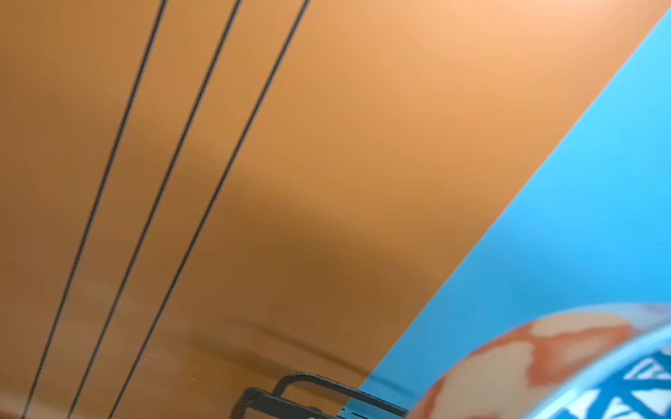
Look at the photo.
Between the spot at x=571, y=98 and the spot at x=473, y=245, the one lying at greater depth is the spot at x=473, y=245.
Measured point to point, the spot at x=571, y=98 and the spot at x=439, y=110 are 9.6 centimetres apart.
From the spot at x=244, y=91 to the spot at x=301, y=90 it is 3.9 centimetres.
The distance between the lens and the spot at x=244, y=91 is 32.2 centimetres.
